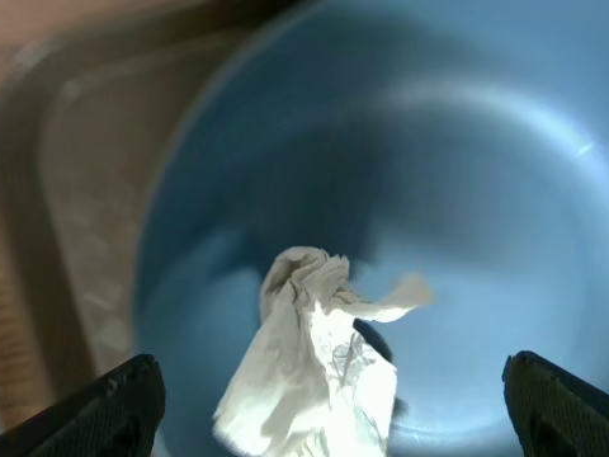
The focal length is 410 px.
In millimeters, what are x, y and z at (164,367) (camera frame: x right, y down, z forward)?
(-43, 43, 129)

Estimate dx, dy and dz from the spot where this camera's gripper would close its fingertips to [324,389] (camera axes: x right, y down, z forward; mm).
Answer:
(1, 20, 43)

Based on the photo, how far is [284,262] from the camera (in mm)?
151

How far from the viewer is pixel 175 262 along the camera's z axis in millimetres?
131

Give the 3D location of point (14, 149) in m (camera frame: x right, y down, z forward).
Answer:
(-0.116, -0.032, 0.171)

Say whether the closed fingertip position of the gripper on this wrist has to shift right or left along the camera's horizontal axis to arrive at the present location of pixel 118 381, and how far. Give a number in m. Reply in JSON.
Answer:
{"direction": "left", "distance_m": 0.042}

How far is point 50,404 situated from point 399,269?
0.154 metres

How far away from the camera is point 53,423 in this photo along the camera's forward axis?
0.068m

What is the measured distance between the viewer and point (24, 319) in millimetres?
176

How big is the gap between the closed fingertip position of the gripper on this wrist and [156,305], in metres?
0.060

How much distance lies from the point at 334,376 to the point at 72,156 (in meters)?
0.139

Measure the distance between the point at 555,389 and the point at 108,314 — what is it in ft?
0.543

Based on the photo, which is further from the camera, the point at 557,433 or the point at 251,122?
the point at 251,122

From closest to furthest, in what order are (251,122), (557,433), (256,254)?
(557,433), (251,122), (256,254)

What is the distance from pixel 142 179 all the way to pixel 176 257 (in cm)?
5.9

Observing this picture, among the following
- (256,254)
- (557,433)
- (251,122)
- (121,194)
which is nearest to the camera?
(557,433)

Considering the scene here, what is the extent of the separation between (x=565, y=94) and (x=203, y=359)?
15.2 centimetres

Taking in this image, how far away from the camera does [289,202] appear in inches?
6.19

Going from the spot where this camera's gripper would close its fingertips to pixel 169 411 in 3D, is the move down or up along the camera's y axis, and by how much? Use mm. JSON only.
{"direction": "down", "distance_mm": 22}

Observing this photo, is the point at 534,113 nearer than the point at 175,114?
Yes

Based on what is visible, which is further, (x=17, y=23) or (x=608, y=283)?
(x=17, y=23)

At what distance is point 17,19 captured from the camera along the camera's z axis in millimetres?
178

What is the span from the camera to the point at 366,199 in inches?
6.30

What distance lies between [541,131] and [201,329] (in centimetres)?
14.0

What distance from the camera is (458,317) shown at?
6.31 inches

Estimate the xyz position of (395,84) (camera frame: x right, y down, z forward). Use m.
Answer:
(0.033, -0.051, 0.145)

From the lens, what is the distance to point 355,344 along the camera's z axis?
149 mm
